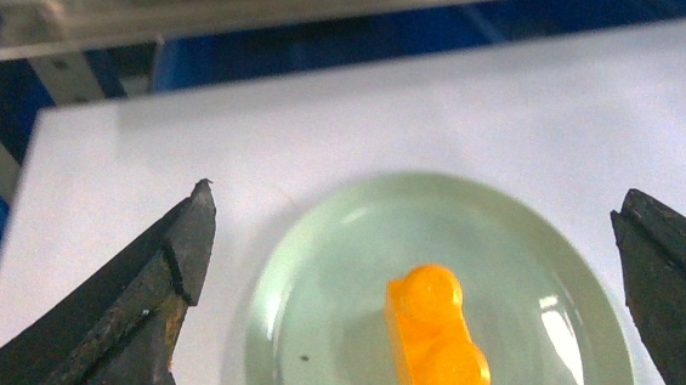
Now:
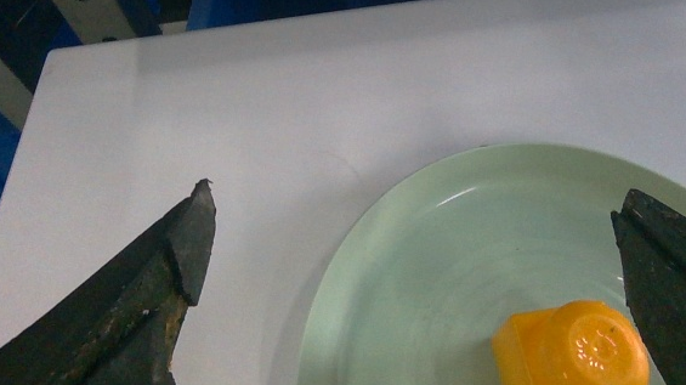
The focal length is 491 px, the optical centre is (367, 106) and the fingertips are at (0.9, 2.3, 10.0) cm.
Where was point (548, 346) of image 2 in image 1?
[406, 295]
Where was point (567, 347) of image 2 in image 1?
[416, 292]
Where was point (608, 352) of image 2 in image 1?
[437, 291]
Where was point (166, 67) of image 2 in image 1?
[142, 122]
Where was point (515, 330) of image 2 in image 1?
[391, 292]
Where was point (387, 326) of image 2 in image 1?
[311, 307]
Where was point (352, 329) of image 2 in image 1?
[284, 311]
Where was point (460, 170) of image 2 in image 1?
[367, 194]
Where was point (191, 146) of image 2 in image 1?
[162, 183]
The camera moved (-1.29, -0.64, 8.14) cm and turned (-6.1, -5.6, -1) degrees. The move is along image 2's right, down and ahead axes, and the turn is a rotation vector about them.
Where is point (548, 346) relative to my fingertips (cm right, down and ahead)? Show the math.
In image 1: (406, 295)
Lens distortion: small
With the camera's turn undone = (406, 295) rotated by (6.1, 5.6, 1) degrees = (450, 240)
Shift in y = 240 − 346 = -106 px
Pixels from centre = 240 − 106 = 134 px
Depth = (focal length × move down − pixels from centre × move ahead) ÷ shift = (491 × (-0.64) − 134 × 8.14) ÷ (-106) = (-314.24 − 1090.76) ÷ (-106) = -1405 ÷ (-106) = 13.3 cm
Right of the camera = (x − centre x) × depth ÷ focal length = (548 − 367) × 13.3 ÷ 491 = 4.9 cm
Down from the camera = (y − centre y) × depth ÷ focal length = (346 − 106) × 13.3 ÷ 491 = 6.5 cm
Offset = (right, down, depth) − fingertips = (4.9, 6.5, 13.3) − (0.9, 2.3, 10.0) = (4.0, 4.2, 3.3) cm
Between the fingers? no
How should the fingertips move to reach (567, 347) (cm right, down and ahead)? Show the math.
In image 1: (416, 292)
Lens distortion: small
With the camera's turn undone = (416, 292) rotated by (6.1, 5.6, 1) degrees = (460, 238)
Shift in y = 238 − 347 = -109 px
Pixels from centre = 238 − 106 = 132 px
Depth = (focal length × move down − pixels from centre × move ahead) ÷ shift = (491 × (-0.64) − 132 × 8.14) ÷ (-109) = (-314.24 − 1074.48) ÷ (-109) = -1388.72 ÷ (-109) = 12.7 cm
Right of the camera = (x − centre x) × depth ÷ focal length = (567 − 367) × 12.7 ÷ 491 = 5.2 cm
Down from the camera = (y − centre y) × depth ÷ focal length = (347 − 106) × 12.7 ÷ 491 = 6.2 cm
Offset = (right, down, depth) − fingertips = (5.2, 6.2, 12.7) − (0.9, 2.3, 10.0) = (4.3, 3.9, 2.7) cm
Between the fingers? no
